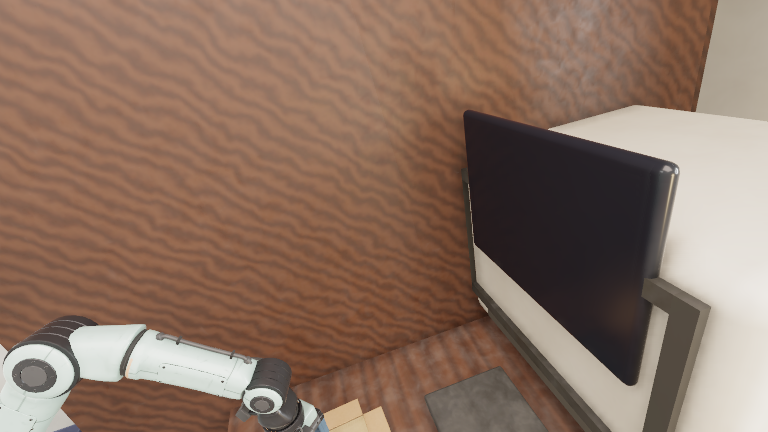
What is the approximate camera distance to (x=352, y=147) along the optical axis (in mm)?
793

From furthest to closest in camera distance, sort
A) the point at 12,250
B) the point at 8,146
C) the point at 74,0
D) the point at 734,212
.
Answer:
the point at 12,250
the point at 8,146
the point at 74,0
the point at 734,212

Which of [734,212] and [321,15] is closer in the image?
[734,212]

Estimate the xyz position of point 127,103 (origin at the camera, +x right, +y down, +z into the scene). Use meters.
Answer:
(-0.470, -0.206, 0.649)

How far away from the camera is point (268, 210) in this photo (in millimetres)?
798

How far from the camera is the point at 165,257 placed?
0.78 metres

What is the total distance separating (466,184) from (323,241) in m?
0.39

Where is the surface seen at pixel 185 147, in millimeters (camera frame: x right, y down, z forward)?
(-394, -136, 703)

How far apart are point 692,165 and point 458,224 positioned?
491 mm

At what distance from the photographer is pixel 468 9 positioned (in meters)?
0.74

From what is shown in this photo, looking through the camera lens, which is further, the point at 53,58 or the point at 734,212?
the point at 53,58

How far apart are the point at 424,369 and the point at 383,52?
81.7 cm

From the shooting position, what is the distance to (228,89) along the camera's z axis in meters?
0.68

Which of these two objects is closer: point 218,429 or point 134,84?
point 134,84

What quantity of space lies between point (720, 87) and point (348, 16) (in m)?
2.12

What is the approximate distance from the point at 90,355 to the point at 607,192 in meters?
0.73

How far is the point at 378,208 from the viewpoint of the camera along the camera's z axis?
87.0 cm

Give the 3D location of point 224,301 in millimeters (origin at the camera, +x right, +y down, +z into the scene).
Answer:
(-386, 207, 857)

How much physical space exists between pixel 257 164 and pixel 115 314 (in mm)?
474

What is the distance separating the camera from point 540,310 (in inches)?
29.33

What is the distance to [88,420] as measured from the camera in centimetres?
88.5

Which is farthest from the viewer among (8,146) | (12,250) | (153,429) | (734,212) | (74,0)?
(153,429)

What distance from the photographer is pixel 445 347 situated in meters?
1.04
